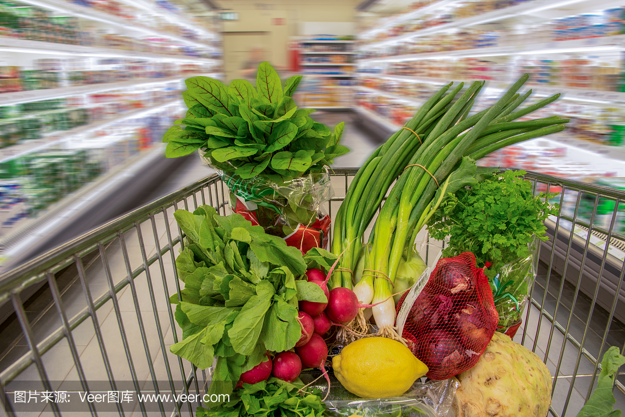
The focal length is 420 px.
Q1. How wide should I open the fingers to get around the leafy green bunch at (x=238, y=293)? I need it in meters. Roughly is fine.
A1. 0.15 meters

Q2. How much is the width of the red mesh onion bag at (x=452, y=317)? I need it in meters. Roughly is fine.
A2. 0.11 meters

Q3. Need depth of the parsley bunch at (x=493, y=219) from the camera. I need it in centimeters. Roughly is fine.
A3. 48 centimeters

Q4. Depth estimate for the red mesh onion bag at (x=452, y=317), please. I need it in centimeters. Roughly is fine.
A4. 44 centimeters

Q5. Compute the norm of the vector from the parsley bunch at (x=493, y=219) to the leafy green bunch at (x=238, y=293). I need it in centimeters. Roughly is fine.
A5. 30 centimeters

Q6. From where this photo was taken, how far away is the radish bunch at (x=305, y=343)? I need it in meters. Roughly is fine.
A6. 0.43 meters

